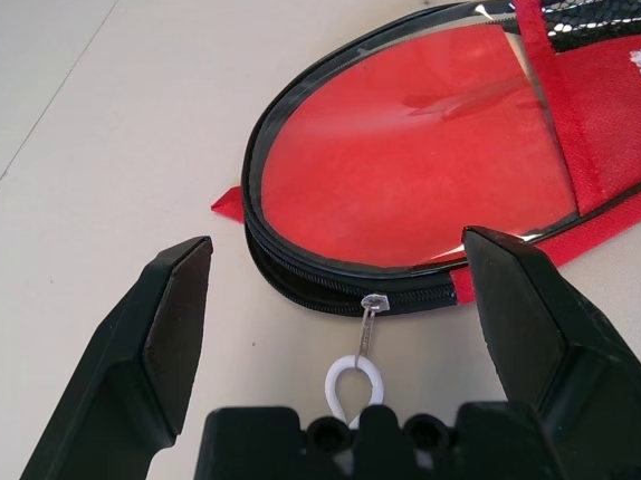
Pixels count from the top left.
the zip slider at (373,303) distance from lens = 20cm
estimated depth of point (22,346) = 27cm
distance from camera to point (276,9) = 36cm
